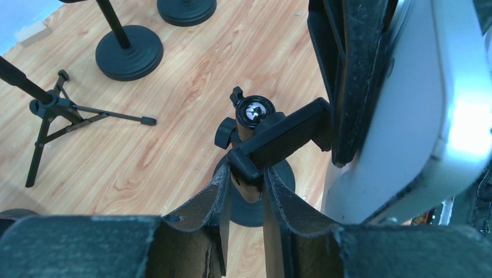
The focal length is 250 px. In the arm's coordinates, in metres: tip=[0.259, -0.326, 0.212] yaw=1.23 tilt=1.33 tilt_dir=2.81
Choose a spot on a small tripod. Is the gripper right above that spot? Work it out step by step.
Small tripod: pixel (50, 106)
Spot straight below the gripper: (248, 170)
Offset right in the image: about -0.253 m
Offset up in the image: about 0.121 m
Image right, in the arm's axes = (cos(yaw), sin(yaw)) = (cos(1.23), sin(1.23)) = (0.334, 0.942)
Image up, in the arm's axes = (-sin(yaw), cos(yaw)) = (-0.942, 0.334)
Move = offset right * image right + offset up * image up = -0.253 * (0.334, 0.942) + 0.121 * (-0.942, 0.334) = (-0.198, -0.198) m
Goal = tip + move = (0.259, -0.326) + (-0.198, -0.198) = (0.061, -0.524) m
Length of the move = sqrt((-0.198)^2 + (-0.198)^2) = 0.280 m
Lined up (within 0.02 m)? 0.280 >= 0.02, so no
